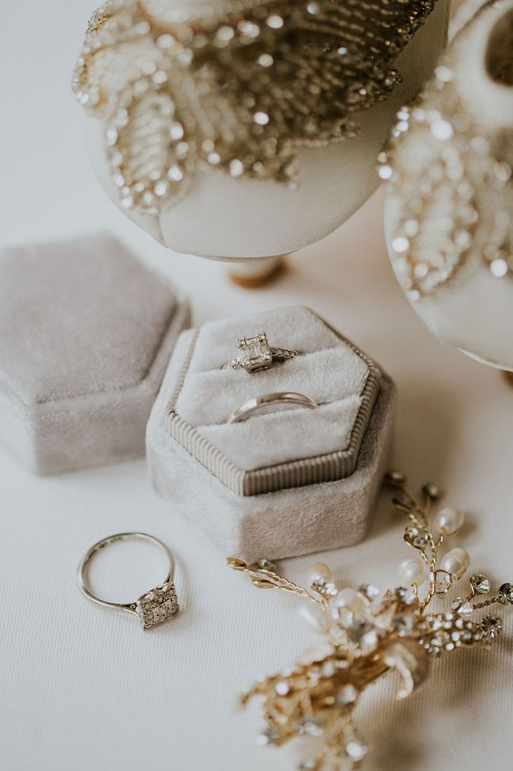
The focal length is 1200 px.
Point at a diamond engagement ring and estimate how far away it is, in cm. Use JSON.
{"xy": [147, 601], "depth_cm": 25.8}
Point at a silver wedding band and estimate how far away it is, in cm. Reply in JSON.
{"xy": [270, 403], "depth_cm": 26.0}
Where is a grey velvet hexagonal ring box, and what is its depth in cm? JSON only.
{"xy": [271, 448], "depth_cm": 25.6}
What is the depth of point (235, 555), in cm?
27.0
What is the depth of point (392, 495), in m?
0.283
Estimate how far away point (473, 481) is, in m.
0.285
